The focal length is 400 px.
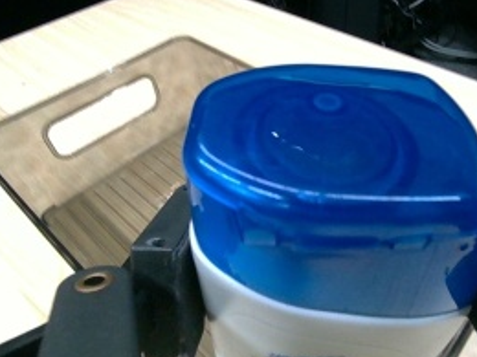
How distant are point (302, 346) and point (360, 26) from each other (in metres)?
1.407

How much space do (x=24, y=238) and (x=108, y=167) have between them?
0.239 ft

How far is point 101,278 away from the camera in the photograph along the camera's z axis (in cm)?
7.1

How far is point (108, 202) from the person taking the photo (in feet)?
0.984

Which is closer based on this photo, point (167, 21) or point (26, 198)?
point (26, 198)

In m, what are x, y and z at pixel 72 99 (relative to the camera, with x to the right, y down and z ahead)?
(-0.104, -0.050, 0.269)

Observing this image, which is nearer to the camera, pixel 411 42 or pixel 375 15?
pixel 375 15

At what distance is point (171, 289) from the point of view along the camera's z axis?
7.3 centimetres

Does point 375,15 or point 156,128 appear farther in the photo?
point 375,15

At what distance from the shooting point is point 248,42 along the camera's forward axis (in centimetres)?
43.9

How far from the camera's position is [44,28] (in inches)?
19.90

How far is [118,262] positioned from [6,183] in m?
0.082

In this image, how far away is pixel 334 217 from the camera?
0.058 meters

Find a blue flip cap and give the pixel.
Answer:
(343,176)

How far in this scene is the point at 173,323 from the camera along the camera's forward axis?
0.075 m

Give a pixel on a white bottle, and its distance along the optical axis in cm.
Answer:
(334, 321), 6.6 cm

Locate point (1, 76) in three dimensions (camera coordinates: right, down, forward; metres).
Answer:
(-0.241, -0.106, 0.442)

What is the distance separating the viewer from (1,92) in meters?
0.421

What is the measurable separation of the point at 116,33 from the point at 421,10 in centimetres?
133.4
